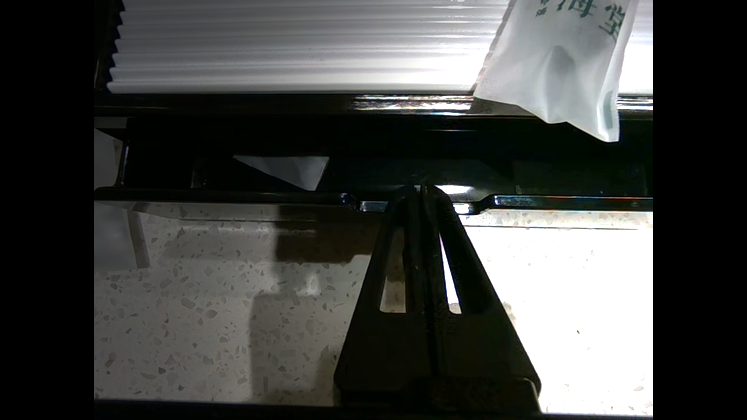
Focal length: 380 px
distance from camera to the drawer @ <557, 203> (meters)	0.113
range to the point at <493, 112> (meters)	0.107
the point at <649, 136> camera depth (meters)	0.120
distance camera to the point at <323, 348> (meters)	0.165
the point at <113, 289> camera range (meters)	0.176
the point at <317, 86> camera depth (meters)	0.115
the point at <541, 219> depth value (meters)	0.136
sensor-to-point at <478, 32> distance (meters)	0.113
